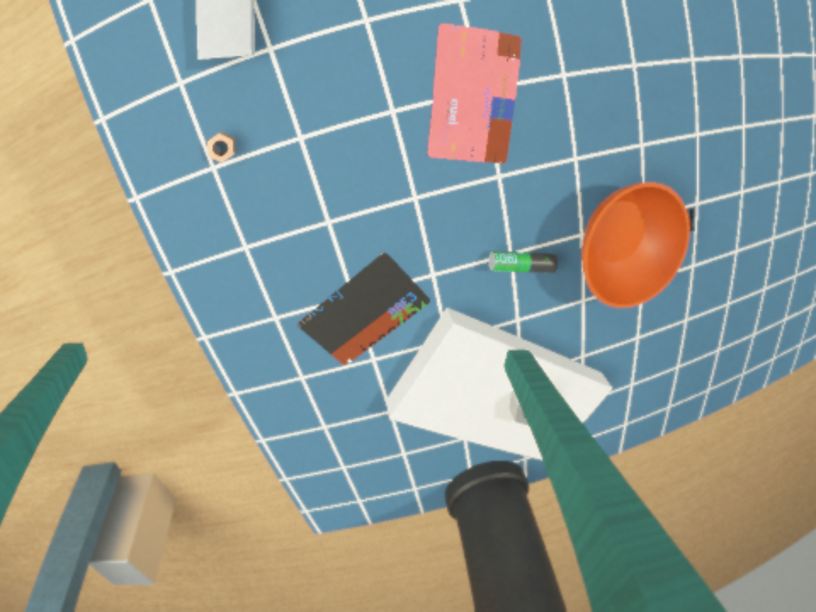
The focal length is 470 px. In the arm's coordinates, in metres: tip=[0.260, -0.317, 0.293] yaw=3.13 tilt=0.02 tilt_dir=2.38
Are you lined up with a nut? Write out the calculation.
Nut: pixel (215, 152)
Spot straight below the gripper: (310, 164)
Gap right in the picture ≈ -0.059 m
Gap up in the picture ≈ 0.011 m
Picture right, in the arm's axes = (cos(yaw), sin(yaw)) = (cos(3.13), sin(3.13)) = (-1.000, 0.012)
Picture up, in the arm's axes = (-sin(yaw), cos(yaw)) = (-0.012, -1.000)
Move = gap right * picture right + gap up * picture up = -0.059 * (-1.000, 0.012) + 0.011 * (-0.012, -1.000) = (0.059, -0.012) m
Goal = tip + move = (0.260, -0.317) + (0.059, -0.012) = (0.319, -0.329) m
Distance to move = sqrt(0.059^2 + (-0.012)^2) = 0.060 m
Lined up (within 0.02 m)? 0.060 >= 0.02, so no
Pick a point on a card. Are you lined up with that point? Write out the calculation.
Card: pixel (473, 94)
Spot straight below the gripper: (310, 164)
Gap right in the picture ≈ 0.101 m
Gap up in the picture ≈ 0.050 m
Picture right, in the arm's axes = (cos(yaw), sin(yaw)) = (cos(3.13), sin(3.13)) = (-1.000, 0.012)
Picture up, in the arm's axes = (-sin(yaw), cos(yaw)) = (-0.012, -1.000)
Move = gap right * picture right + gap up * picture up = 0.101 * (-1.000, 0.012) + 0.050 * (-0.012, -1.000) = (-0.102, -0.049) m
Goal = tip + move = (0.260, -0.317) + (-0.102, -0.049) = (0.158, -0.366) m
Distance to move = sqrt((-0.102)^2 + (-0.049)^2) = 0.113 m
Lined up (within 0.02 m)? 0.113 >= 0.02, so no
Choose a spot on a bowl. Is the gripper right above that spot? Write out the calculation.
Bowl: pixel (634, 243)
Spot straight below the gripper: (310, 164)
Gap right in the picture ≈ 0.250 m
Gap up in the picture ≈ -0.045 m
Picture right, in the arm's axes = (cos(yaw), sin(yaw)) = (cos(3.13), sin(3.13)) = (-1.000, 0.012)
Picture up, in the arm's axes = (-sin(yaw), cos(yaw)) = (-0.012, -1.000)
Move = gap right * picture right + gap up * picture up = 0.250 * (-1.000, 0.012) + (-0.045) * (-0.012, -1.000) = (-0.249, 0.048) m
Goal = tip + move = (0.260, -0.317) + (-0.249, 0.048) = (0.011, -0.269) m
Distance to move = sqrt((-0.249)^2 + 0.048^2) = 0.254 m
Lined up (within 0.02 m)? 0.254 >= 0.02, so no
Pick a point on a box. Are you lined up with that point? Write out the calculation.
Box: pixel (478, 388)
Spot straight below the gripper: (310, 164)
Gap right in the picture ≈ 0.130 m
Gap up in the picture ≈ -0.165 m
Picture right, in the arm's axes = (cos(yaw), sin(yaw)) = (cos(3.13), sin(3.13)) = (-1.000, 0.012)
Picture up, in the arm's axes = (-sin(yaw), cos(yaw)) = (-0.012, -1.000)
Move = gap right * picture right + gap up * picture up = 0.130 * (-1.000, 0.012) + (-0.165) * (-0.012, -1.000) = (-0.128, 0.167) m
Goal = tip + move = (0.260, -0.317) + (-0.128, 0.167) = (0.132, -0.150) m
Distance to move = sqrt((-0.128)^2 + 0.167^2) = 0.210 m
Lined up (within 0.02 m)? 0.210 >= 0.02, so no
